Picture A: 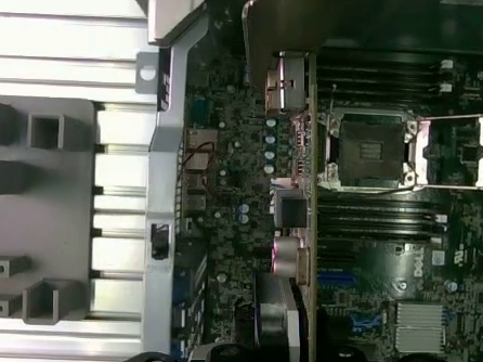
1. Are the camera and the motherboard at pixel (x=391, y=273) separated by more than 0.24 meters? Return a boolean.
True
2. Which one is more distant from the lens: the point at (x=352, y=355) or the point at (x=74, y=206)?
The point at (x=74, y=206).
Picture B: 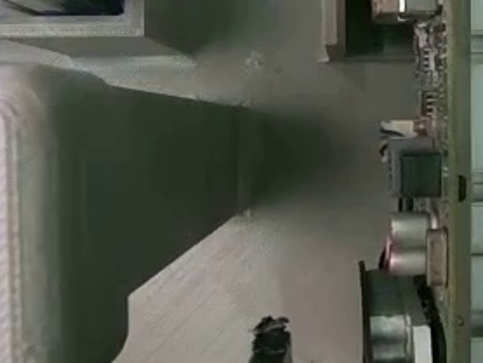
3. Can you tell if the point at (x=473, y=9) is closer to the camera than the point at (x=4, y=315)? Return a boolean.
False
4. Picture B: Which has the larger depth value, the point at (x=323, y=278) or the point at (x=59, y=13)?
The point at (x=323, y=278) is the farther one.
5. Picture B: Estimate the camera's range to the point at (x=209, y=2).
0.191 meters or so.
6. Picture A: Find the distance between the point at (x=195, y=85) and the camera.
About 0.372 meters.
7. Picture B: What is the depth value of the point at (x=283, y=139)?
It's 0.191 meters away.
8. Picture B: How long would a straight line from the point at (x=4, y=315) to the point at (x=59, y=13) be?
About 0.116 meters.
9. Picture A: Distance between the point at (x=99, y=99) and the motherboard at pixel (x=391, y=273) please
My estimate is 0.315 meters.
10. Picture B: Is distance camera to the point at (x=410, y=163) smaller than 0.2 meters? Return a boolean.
True
